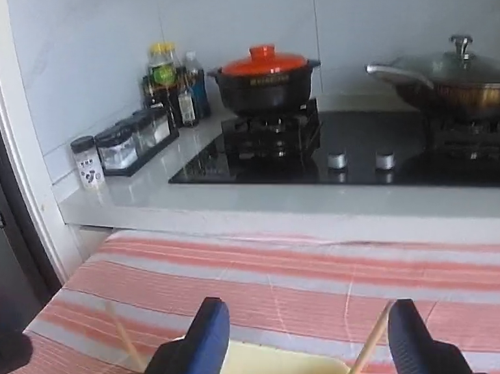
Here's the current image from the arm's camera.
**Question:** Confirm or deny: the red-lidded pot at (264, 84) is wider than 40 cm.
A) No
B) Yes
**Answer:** A)

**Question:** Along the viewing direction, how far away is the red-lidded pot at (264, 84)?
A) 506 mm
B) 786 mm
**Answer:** B)

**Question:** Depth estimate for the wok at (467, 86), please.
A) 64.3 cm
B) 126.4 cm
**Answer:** A)

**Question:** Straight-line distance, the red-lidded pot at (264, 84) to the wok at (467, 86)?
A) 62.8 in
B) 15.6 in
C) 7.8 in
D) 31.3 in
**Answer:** B)

